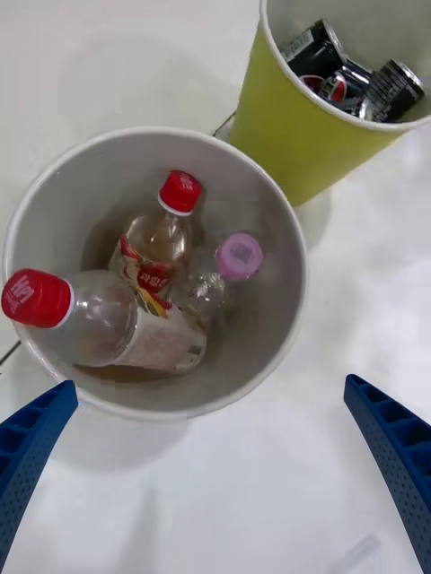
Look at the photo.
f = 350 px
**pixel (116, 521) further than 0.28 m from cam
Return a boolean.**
True

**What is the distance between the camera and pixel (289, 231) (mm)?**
Approximately 300 mm.

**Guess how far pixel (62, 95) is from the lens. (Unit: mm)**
Maybe 473 mm.

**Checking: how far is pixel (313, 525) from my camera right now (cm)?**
44.5 cm from the camera.

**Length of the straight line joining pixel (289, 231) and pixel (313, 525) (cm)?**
Around 38.4 cm, point to point.

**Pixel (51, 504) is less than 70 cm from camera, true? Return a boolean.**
True

